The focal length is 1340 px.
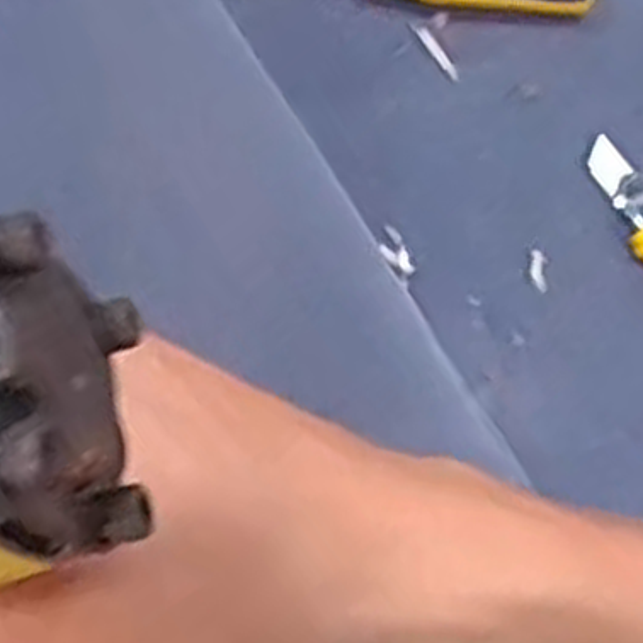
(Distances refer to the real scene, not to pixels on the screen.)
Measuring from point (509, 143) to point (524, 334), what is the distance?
0.095 meters

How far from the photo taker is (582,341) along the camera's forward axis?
0.644 m

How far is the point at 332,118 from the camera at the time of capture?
651 mm

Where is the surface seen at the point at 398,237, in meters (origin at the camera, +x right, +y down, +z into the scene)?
(0.037, -0.041, 0.647)

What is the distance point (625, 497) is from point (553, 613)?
15.15 inches

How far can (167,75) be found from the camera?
25.38 inches

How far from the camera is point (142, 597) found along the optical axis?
0.728 ft

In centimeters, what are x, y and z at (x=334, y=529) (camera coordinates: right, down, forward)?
(0.2, 3.7, 24.2)

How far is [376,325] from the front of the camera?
639 millimetres

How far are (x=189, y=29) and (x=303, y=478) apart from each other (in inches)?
17.19

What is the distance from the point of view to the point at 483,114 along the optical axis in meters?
0.664

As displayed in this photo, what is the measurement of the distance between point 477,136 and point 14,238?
1.645 ft

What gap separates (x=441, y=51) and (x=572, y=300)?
0.454 feet

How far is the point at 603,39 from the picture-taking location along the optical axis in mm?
665

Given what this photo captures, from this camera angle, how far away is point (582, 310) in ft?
2.122

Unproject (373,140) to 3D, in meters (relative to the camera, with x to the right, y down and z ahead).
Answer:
(0.025, -0.089, 0.652)

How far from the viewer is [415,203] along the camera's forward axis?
0.651 m

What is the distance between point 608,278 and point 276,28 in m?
0.200
